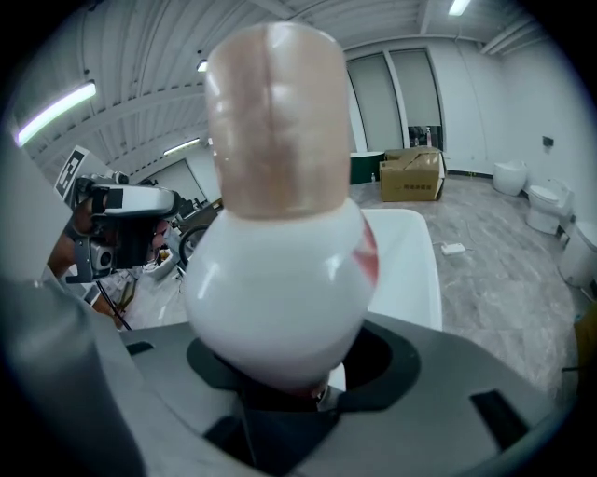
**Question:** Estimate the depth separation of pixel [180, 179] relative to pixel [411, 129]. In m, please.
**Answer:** It's 2.41 m deeper.

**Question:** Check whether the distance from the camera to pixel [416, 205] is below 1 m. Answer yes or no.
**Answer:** no

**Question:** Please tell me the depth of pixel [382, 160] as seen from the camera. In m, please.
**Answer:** I'd say 2.21 m.

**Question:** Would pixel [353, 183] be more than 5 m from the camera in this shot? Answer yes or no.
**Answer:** no

